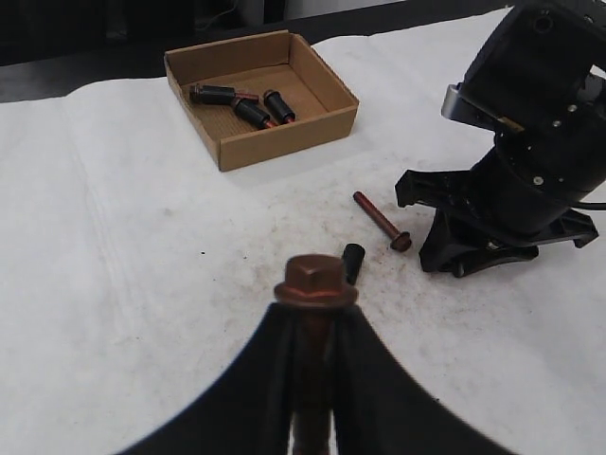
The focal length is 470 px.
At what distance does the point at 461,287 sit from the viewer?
396 millimetres

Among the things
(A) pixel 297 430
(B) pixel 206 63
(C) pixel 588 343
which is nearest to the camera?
(A) pixel 297 430

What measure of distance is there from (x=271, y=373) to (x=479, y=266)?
1.086ft

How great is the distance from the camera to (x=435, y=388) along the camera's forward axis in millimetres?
336

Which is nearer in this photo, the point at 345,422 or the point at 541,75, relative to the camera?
the point at 345,422

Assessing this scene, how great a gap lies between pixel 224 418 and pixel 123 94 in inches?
19.57

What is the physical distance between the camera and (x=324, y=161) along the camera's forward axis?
1.567ft

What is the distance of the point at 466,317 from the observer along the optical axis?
1.239ft

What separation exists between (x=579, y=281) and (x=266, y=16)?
1.545m

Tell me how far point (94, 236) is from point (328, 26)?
1.457 feet

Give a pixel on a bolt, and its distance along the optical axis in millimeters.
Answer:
[314, 281], 108 millimeters

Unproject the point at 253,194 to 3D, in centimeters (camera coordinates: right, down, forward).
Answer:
(-4.7, -1.2, 43.5)

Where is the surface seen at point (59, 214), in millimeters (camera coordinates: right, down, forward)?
(-204, 6, 394)

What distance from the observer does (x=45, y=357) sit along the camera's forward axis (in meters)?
0.316

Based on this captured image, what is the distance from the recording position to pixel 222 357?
1.085ft

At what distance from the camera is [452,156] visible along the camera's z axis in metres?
0.506

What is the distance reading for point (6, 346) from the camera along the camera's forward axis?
1.043 feet

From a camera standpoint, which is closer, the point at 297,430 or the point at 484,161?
the point at 297,430
